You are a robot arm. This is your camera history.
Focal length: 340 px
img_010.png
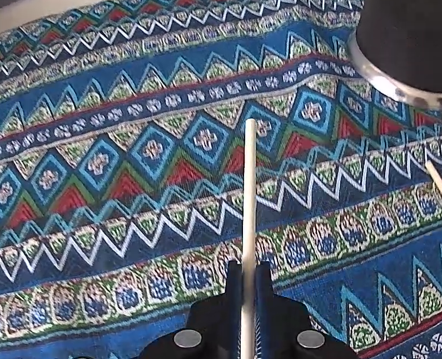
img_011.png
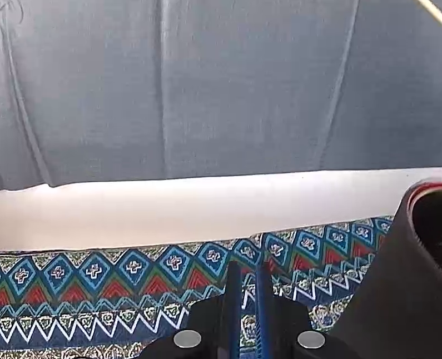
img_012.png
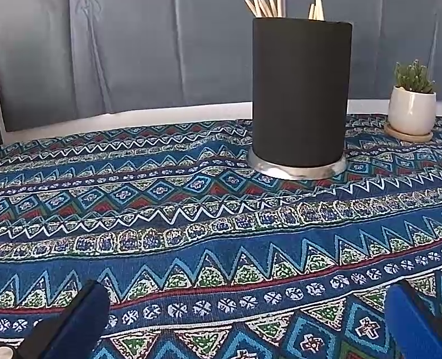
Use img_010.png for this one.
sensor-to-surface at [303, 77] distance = 0.243 m.
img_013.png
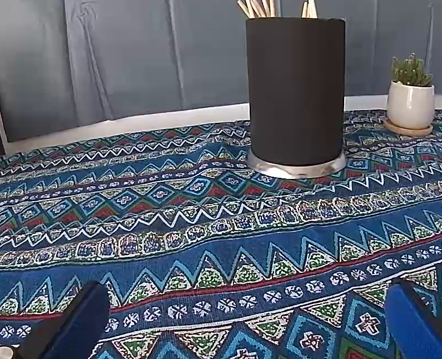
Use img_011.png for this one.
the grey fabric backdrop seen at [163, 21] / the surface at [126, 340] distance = 0.279 m.
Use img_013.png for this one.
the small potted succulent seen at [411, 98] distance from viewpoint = 0.439 m.
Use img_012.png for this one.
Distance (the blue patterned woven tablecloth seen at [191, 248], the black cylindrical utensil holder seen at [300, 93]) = 0.182 m.
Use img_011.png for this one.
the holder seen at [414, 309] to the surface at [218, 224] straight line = 0.342 m.
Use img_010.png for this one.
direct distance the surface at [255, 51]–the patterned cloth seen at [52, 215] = 0.200 m.
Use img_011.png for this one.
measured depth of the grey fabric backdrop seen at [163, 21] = 0.296 m.
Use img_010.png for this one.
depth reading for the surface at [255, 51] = 0.272 m.
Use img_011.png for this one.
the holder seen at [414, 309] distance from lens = 0.116 m.
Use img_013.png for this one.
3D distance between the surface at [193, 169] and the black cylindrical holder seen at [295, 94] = 0.143 m.
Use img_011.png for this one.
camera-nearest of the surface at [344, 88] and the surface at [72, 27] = The surface at [72, 27].
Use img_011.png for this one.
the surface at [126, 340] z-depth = 0.239 m.
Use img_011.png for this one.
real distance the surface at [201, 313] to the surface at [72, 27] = 0.297 m.
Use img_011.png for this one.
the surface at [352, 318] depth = 0.168 m.
